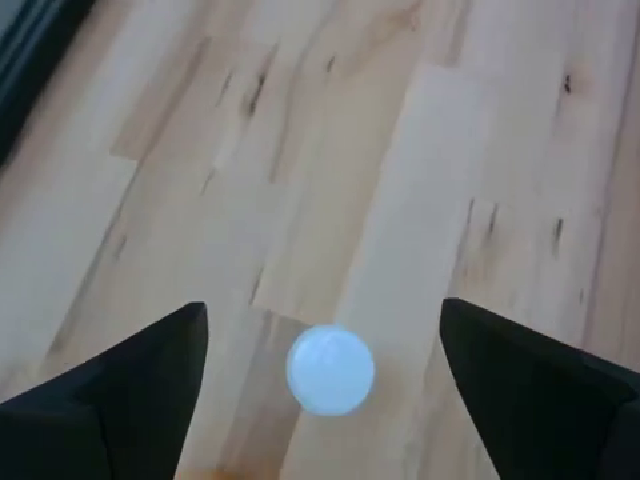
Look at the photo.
> What distance separates the point at column 471, row 268 from the point at column 607, row 46 (mm)? Tell me briefly.
approx 133 millimeters
> Checking: how far is the point at column 32, row 338 from my camera right now (mm)? Answer in a sentence.
That's 210 millimeters.
> What's the 3D distance the point at column 32, row 338 to the point at column 24, row 383 (mm)? Tell me briefly.
Best guess: 23 millimeters.
> distance from camera to the point at column 431, row 215 (mm)? Tell me briefly.
Somewhere near 205 millimeters.
> The point at column 532, row 335 or the point at column 24, row 383: which one is nearer the camera? Answer in a sentence.
The point at column 532, row 335 is closest.
> the depth at the point at column 11, row 128 (mm)? Tell me briefly.
Close to 256 millimeters.
> Along the viewing direction, how far away is the point at column 607, row 46 (mm)? Answer in a sentence.
The depth is 223 millimeters.
